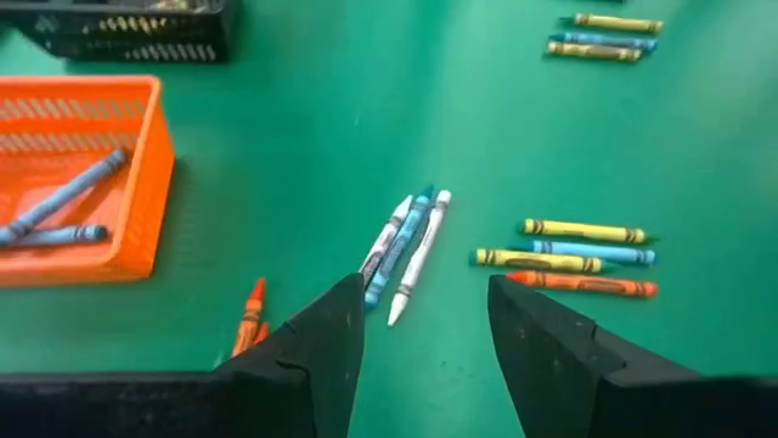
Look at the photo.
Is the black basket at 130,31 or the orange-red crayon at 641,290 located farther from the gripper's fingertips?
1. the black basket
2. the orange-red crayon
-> 1.
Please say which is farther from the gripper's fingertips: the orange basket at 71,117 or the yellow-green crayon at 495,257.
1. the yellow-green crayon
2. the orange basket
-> 2.
